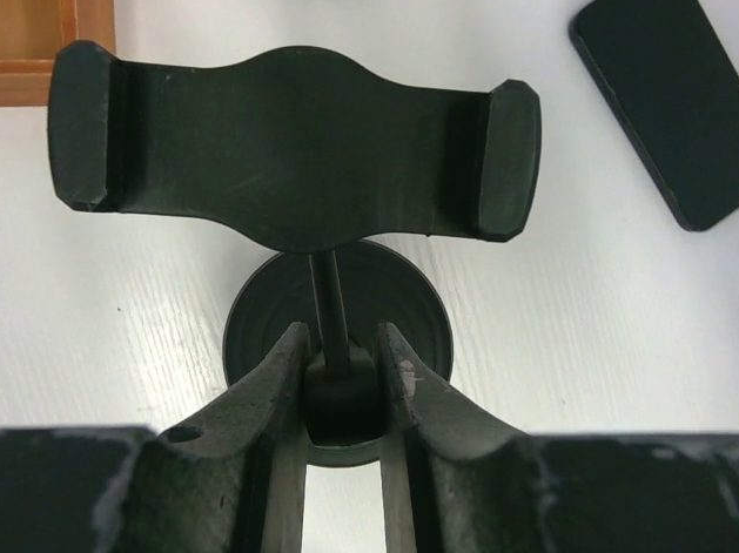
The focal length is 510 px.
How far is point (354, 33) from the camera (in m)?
0.27
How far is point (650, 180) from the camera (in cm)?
29.4
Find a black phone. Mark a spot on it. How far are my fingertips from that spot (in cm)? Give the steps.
Where the fingertips would meet: pixel (344, 336), depth ≈ 14.9 cm
Black phone: pixel (645, 41), depth ≈ 28.1 cm
Forward = object depth - fingertip depth = 28.1 - 14.9 = 13.2 cm
Right of the fingertips ≈ 16.6 cm
Down from the fingertips ≈ -14.8 cm
Distance = sqrt(forward^2 + right^2 + down^2) = sqrt(13.2^2 + 16.6^2 + (-14.8)^2) = 25.9 cm
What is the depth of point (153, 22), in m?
0.26
